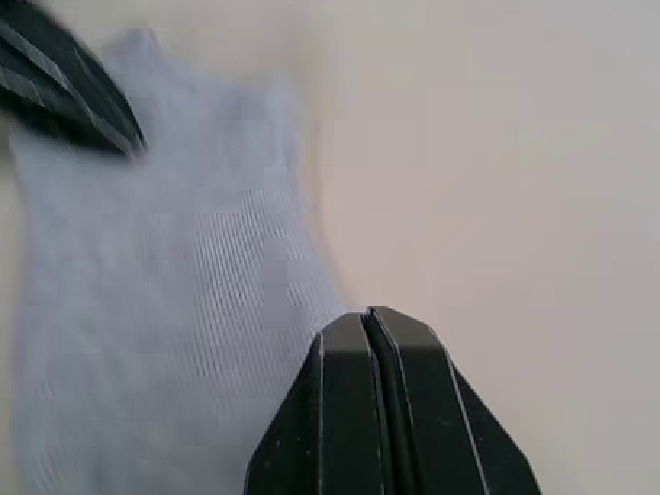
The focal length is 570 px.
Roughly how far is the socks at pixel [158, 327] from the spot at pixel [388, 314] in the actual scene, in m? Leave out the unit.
0.08
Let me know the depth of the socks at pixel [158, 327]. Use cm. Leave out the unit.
14
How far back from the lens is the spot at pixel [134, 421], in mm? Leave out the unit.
128
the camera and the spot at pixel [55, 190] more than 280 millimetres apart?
No.
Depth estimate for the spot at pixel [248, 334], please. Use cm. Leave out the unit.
14
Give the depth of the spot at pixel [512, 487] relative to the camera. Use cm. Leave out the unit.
6
